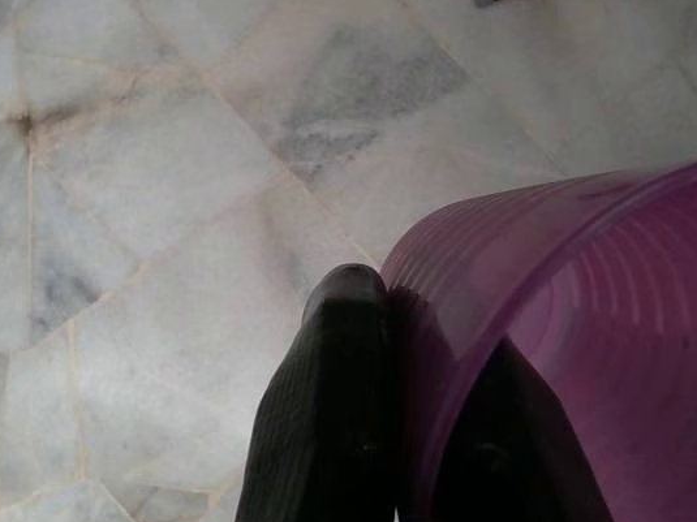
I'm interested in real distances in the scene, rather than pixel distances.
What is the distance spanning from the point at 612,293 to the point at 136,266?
2.241ft

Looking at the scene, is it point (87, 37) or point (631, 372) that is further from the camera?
point (87, 37)

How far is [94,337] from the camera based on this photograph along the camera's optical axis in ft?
2.365

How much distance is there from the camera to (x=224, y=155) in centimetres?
70.6

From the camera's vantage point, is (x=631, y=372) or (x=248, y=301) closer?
(x=631, y=372)

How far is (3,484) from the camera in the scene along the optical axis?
0.736 metres

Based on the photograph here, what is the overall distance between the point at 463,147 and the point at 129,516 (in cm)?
66.1

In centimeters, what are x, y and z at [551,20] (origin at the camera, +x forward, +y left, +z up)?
(67.8, -26.8, 31.7)

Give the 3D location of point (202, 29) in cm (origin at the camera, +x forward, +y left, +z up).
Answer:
(71.3, 20.0, 31.9)

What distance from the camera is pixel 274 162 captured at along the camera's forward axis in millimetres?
700

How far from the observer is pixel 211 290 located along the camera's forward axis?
0.705 metres

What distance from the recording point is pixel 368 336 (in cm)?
6.9

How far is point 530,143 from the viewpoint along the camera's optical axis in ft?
2.205

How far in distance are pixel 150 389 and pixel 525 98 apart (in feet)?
2.063

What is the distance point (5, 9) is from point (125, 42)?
8.12 inches

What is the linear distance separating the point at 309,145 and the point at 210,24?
0.726 ft

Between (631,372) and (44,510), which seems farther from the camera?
(44,510)

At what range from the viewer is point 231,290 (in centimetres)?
70.2

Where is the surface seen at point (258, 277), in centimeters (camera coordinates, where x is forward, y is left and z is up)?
(69.9, 11.8, -2.2)

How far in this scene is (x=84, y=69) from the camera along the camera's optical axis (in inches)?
28.84

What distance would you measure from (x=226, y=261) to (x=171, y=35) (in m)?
0.323
